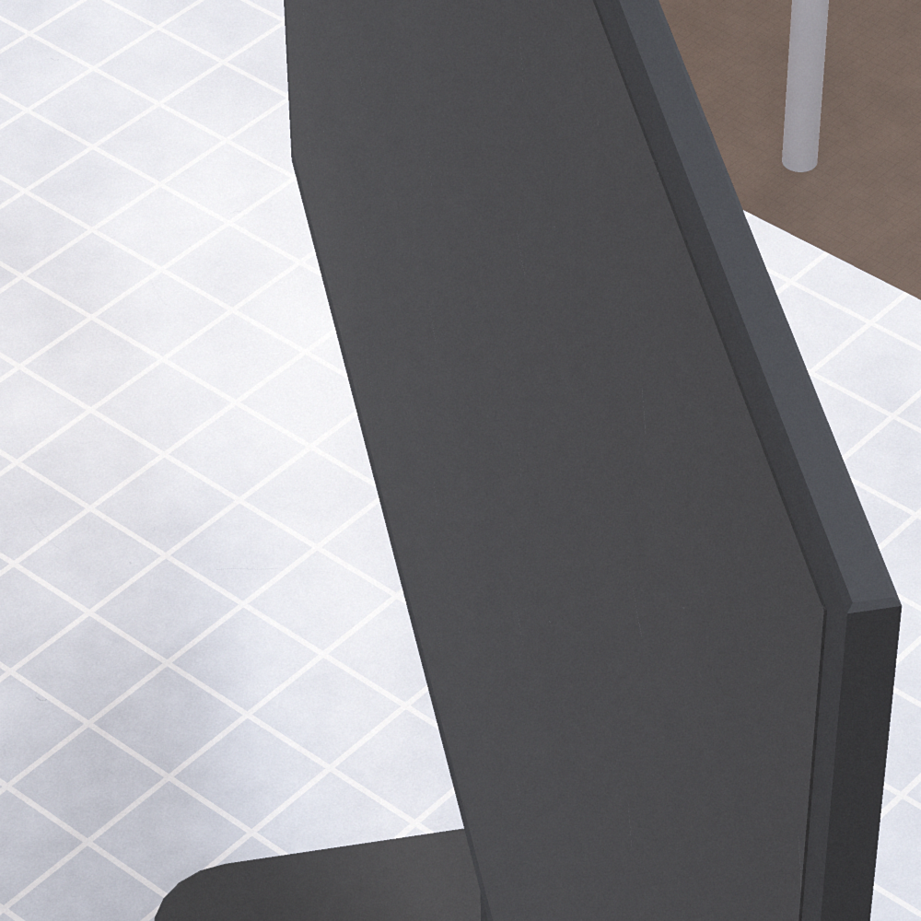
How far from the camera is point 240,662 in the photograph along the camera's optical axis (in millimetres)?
1217

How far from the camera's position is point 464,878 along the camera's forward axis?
113.2cm

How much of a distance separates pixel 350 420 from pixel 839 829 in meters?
0.767

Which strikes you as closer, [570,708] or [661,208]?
[661,208]

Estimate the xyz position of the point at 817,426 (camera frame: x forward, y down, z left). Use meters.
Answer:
(0.546, -0.005, -0.053)

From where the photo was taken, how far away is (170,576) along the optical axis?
124.8cm

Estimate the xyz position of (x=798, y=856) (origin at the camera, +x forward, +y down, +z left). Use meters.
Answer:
(0.569, 0.061, -0.052)

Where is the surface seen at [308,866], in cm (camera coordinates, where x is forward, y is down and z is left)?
(113.7, 12.5, 4.7)

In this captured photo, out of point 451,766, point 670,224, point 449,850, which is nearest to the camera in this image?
point 670,224

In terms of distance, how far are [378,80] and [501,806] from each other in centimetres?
19.2

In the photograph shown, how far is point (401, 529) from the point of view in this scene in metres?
1.033

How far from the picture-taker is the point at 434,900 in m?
1.126

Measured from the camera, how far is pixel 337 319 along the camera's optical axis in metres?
1.125

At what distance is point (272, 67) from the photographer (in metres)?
1.464

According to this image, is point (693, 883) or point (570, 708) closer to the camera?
point (693, 883)

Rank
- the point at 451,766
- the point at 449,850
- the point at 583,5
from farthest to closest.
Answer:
the point at 449,850, the point at 451,766, the point at 583,5

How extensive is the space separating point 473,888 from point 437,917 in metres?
0.016

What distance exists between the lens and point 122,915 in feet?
3.726

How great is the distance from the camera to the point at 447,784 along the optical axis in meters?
1.175

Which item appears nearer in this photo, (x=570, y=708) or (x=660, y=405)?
(x=660, y=405)

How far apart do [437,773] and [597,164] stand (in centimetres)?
54.2

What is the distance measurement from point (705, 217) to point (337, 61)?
46.3 centimetres

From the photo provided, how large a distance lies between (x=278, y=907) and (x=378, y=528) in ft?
0.599
